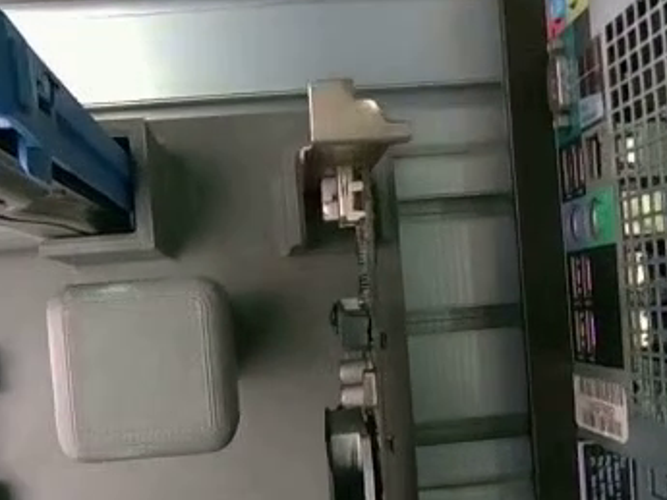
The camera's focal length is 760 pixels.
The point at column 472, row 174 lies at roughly 27.4cm from the camera.
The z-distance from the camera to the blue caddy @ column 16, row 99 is 11.7cm.
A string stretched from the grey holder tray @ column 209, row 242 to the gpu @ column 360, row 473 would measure 10.6cm.
